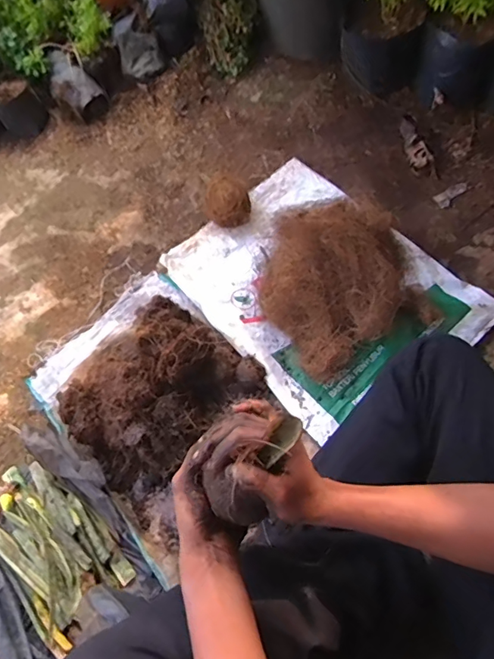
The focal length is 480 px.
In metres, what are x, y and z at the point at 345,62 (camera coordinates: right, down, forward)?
(0.207, -0.560, 1.003)

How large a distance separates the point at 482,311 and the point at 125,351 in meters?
0.602

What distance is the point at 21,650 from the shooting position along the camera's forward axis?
66.1 cm

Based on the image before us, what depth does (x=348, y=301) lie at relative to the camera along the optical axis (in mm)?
768

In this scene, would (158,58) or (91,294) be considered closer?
(91,294)

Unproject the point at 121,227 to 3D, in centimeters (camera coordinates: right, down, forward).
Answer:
(-26.0, -21.2, 99.1)

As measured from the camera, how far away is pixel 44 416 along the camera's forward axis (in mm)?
842

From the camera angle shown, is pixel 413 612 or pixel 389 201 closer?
pixel 413 612

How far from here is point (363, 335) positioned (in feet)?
2.508

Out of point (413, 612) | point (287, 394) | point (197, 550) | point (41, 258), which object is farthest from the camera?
point (41, 258)

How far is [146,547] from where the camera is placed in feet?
2.296

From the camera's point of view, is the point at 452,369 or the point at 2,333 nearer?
the point at 452,369

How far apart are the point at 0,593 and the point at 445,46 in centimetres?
118.1

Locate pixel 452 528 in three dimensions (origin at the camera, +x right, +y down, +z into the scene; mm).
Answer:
(181, 175, 421)

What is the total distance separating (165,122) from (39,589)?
3.103 ft

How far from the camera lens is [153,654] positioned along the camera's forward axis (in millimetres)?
418

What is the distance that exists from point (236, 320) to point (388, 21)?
633 mm

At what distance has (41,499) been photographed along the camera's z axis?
2.458 feet

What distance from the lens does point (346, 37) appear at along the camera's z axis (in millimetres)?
945

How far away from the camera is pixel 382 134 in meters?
1.001

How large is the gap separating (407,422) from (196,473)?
0.786 feet

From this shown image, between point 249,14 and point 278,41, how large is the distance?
8.8cm

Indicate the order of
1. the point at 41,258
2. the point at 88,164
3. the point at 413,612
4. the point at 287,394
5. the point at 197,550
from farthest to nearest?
the point at 88,164 → the point at 41,258 → the point at 287,394 → the point at 413,612 → the point at 197,550
